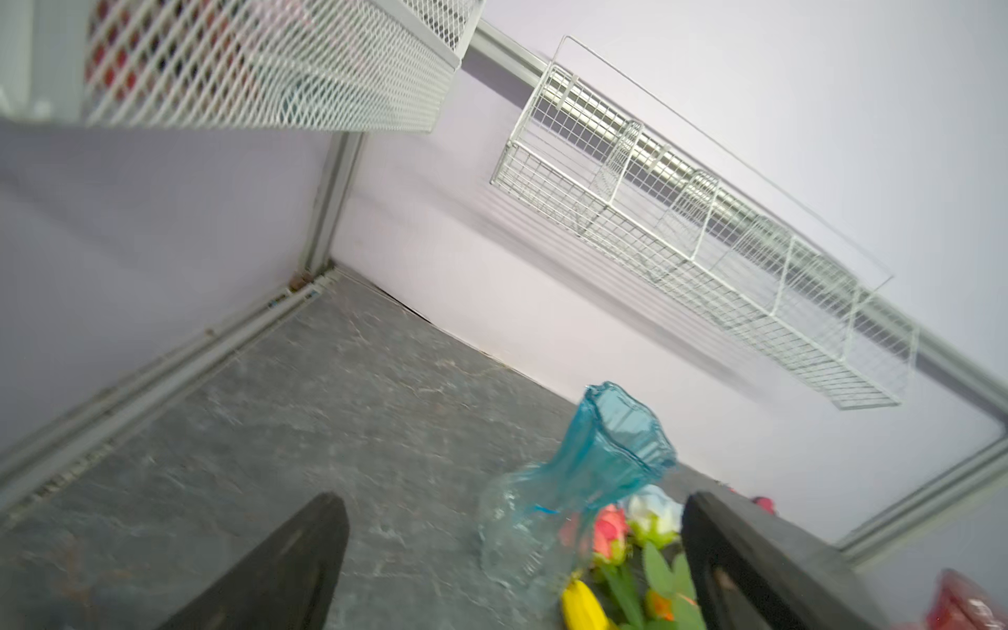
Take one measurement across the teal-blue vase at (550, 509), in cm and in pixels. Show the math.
Actual span ≈ 20.3 cm
Edge pixels: (492, 579), (641, 403)
Span in the image = √((641 − 492)² + (579 − 403)²) = 231 px
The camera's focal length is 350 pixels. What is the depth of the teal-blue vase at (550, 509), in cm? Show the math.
Depth = focal length × actual span ÷ span in the image = 350 × 20.3 ÷ 231 = 30.8 cm
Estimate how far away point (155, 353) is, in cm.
34.4
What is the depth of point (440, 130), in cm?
51.9
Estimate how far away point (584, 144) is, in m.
0.510
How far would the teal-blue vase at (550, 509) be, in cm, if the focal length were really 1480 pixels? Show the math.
Depth = focal length × actual span ÷ span in the image = 1480 × 20.3 ÷ 231 = 130.1 cm
